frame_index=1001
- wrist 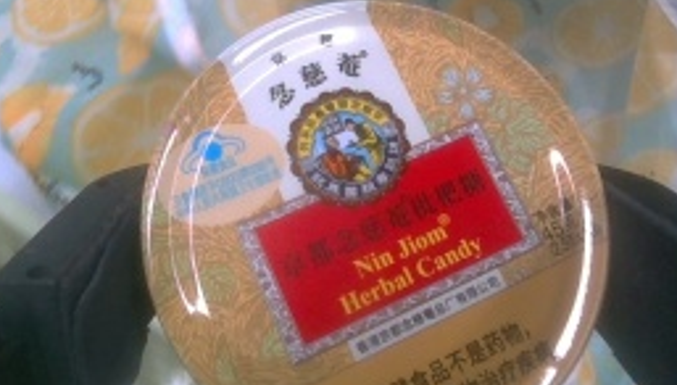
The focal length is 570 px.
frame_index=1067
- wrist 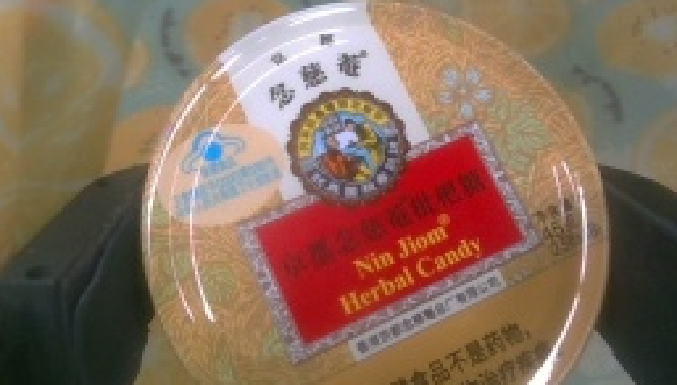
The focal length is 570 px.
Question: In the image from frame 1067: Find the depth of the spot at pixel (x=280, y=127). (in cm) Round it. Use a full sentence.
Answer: The distance between the lens and the spot at pixel (x=280, y=127) is 8 centimeters.

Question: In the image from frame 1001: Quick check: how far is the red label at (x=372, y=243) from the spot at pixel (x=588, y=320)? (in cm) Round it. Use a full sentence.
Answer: A string stretched from the red label at (x=372, y=243) to the spot at pixel (x=588, y=320) would measure 3 centimeters.

